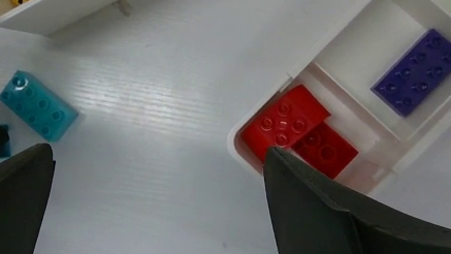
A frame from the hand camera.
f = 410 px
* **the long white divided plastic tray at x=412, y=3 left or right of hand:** Right
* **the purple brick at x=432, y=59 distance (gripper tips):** 26 centimetres
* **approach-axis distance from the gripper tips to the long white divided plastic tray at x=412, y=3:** 17 centimetres
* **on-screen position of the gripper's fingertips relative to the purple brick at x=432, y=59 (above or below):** Below
